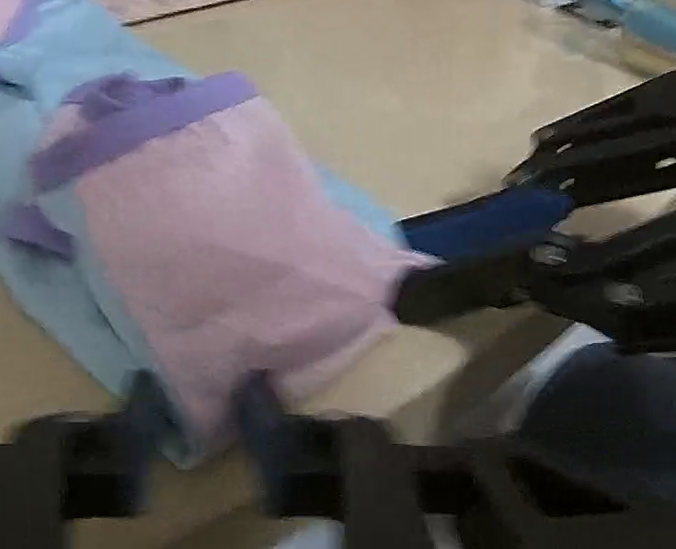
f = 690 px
1. Range to the spot at pixel (606, 26)?
(1) 2366 millimeters
(2) 552 millimeters
(3) 1143 millimeters
(4) 267 millimeters
2
2. how much further back is the spot at pixel (359, 317) compared to the spot at pixel (120, 443)
(1) 63 millimeters
(2) 209 millimeters
(3) 140 millimeters
(4) 94 millimeters
4
3. Could you estimate how far the spot at pixel (621, 112) is from the camera?
(1) 227 millimeters
(2) 962 millimeters
(3) 467 millimeters
1
4. What depth would a depth sensor at the camera report for the spot at pixel (290, 58)?
(1) 372 millimeters
(2) 596 millimeters
1
